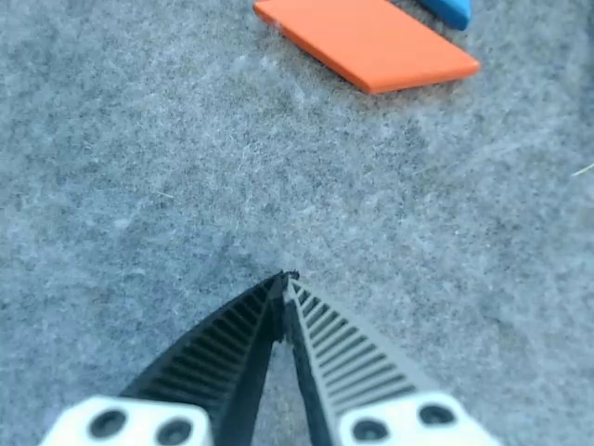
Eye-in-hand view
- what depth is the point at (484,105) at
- About 13.6cm.
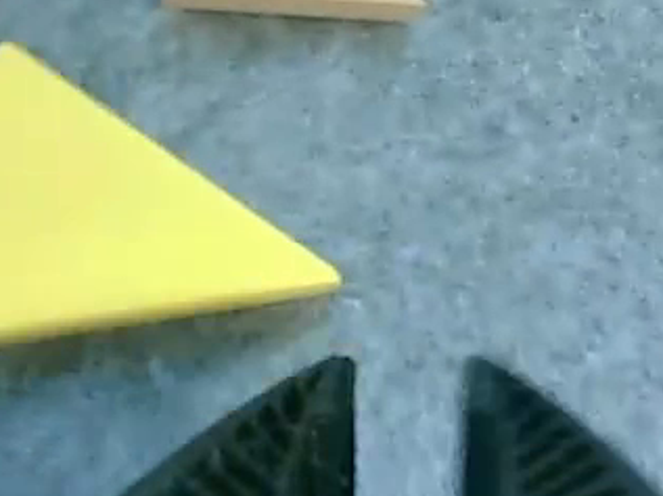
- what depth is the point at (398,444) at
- About 16.6cm.
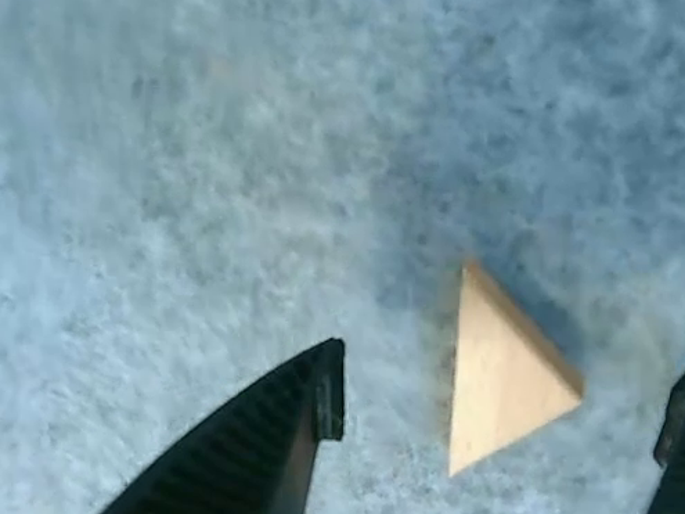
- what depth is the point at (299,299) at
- About 14.0cm.
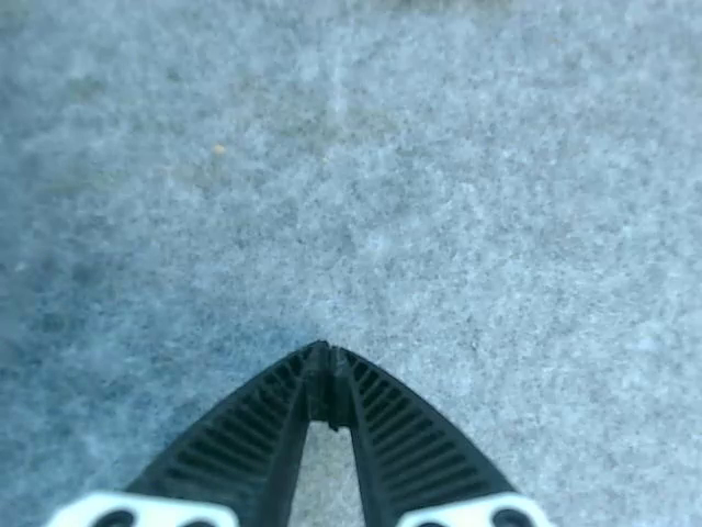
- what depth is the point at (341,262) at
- About 13.0cm.
